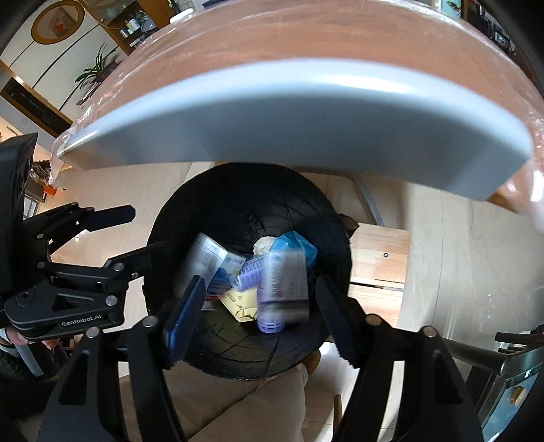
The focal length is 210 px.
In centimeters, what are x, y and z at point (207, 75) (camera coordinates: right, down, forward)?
(-1.7, -4.7, 5.0)

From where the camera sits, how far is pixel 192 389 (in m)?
0.266

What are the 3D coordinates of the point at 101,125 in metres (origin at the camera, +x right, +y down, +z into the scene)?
(-0.082, -0.053, 0.074)

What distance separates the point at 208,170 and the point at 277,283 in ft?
0.575

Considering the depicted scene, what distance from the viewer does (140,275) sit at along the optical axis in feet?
0.396

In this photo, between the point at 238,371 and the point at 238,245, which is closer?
the point at 238,371

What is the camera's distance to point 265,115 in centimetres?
5.3

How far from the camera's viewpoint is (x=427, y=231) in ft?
2.281

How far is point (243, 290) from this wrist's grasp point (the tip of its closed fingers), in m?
0.189

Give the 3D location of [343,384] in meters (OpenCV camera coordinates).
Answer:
(0.333, 0.631, 0.633)

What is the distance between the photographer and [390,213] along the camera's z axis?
30.12 inches

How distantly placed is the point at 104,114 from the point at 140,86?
0.054 meters

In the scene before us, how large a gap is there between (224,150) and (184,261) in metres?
0.249

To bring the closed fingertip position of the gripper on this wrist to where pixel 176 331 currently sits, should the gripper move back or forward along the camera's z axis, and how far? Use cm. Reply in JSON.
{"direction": "back", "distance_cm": 5.5}

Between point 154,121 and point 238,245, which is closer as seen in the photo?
point 154,121

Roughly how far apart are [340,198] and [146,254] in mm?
813

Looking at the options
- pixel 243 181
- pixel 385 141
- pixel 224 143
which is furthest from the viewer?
pixel 243 181

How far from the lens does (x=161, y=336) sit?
0.071 m

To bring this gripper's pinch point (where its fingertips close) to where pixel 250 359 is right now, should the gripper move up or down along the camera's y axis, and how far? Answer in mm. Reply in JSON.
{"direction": "down", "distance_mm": 109}

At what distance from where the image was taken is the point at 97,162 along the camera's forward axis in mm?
116

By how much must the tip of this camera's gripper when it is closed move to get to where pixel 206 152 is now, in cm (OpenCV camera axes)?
(-2.4, -6.8, -4.9)

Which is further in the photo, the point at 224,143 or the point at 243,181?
the point at 243,181

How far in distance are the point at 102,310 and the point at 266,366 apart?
0.161 metres

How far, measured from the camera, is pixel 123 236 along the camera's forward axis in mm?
1186

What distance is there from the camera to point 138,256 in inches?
4.82

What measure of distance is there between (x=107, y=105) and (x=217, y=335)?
1.022 ft

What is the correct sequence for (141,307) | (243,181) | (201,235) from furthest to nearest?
(141,307), (201,235), (243,181)
